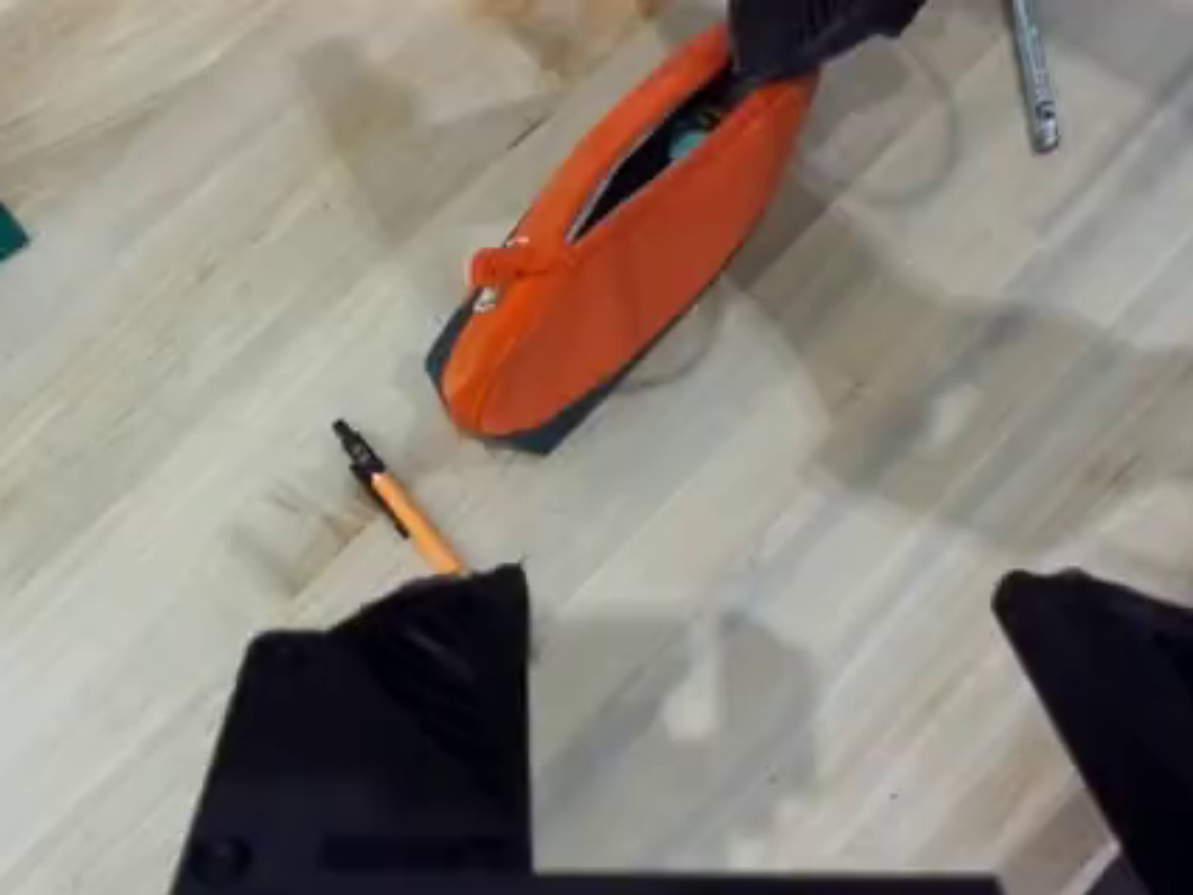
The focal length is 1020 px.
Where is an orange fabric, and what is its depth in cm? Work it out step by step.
Location: (592, 294)
Opposite edges: (456, 421), (755, 91)
Apparent span = √((755 - 456)² + (421 - 91)²) = 445 px
Physical span ≈ 19.1 cm
Depth = focal length × physical span / apparent span = 1020 × 19.1 / 445 = 43.8 cm
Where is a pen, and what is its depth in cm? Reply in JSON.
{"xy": [375, 477], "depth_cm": 47.9}
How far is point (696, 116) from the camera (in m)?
0.438
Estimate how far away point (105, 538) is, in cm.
47.5
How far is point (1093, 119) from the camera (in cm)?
54.6
